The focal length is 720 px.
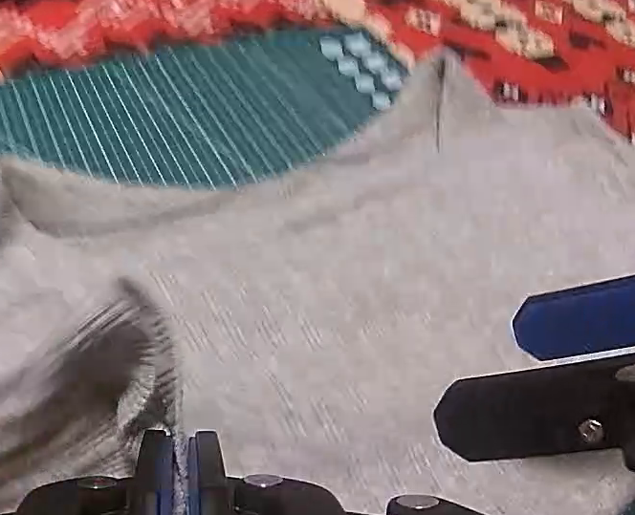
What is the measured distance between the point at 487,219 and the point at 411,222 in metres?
0.039

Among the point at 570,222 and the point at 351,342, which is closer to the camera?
the point at 351,342

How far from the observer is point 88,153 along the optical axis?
1.047ft

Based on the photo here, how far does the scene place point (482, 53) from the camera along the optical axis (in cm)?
45.0

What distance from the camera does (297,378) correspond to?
24.2 cm

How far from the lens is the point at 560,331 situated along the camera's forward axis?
0.181 meters

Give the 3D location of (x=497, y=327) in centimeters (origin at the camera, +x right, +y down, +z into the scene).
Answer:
(7.2, 2.7, 27.5)

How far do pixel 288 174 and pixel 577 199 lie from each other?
5.88 inches

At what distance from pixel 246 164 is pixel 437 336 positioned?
4.92 inches

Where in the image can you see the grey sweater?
(14,383)

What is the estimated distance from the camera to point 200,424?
0.732ft

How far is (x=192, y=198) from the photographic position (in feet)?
0.937

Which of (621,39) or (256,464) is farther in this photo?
(621,39)

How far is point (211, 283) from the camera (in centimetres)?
26.0

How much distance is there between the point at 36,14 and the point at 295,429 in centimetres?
32.1

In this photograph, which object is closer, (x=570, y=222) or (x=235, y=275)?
(x=235, y=275)

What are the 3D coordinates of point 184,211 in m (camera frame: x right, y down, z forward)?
(-0.053, -0.018, 0.281)

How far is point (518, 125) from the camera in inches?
14.69
